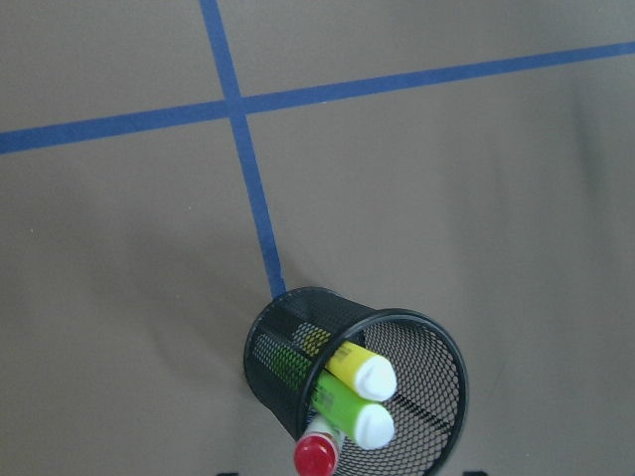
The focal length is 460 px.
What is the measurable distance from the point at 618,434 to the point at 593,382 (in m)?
0.068

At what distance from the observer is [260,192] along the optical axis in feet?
0.913

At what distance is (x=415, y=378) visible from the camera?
0.259 m

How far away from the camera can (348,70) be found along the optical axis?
0.979 feet

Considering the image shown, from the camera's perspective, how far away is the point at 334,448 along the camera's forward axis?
16.7 centimetres

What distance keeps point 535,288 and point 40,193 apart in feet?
1.163

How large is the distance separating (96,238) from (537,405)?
0.360 metres

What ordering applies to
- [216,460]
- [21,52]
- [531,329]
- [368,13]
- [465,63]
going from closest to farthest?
[21,52]
[216,460]
[368,13]
[465,63]
[531,329]

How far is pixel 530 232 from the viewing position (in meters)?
0.371

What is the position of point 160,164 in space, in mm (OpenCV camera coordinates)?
(-86, -41, 254)

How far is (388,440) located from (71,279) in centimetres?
17.8

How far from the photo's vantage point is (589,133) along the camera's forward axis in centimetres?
39.5

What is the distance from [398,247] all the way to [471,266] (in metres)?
0.067

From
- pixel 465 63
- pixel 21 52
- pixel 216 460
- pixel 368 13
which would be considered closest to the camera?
pixel 21 52

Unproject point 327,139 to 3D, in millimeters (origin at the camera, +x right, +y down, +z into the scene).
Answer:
(6, -63, 295)

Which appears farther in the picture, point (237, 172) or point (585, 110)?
point (585, 110)

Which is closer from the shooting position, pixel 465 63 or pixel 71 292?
pixel 71 292

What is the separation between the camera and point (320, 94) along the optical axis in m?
0.291

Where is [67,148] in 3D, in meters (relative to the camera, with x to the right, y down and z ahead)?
(-0.128, -0.046, 0.236)

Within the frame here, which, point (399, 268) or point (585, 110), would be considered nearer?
point (399, 268)

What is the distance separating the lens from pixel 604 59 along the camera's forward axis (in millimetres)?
398

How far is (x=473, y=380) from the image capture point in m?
0.354

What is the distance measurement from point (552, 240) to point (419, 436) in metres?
0.223
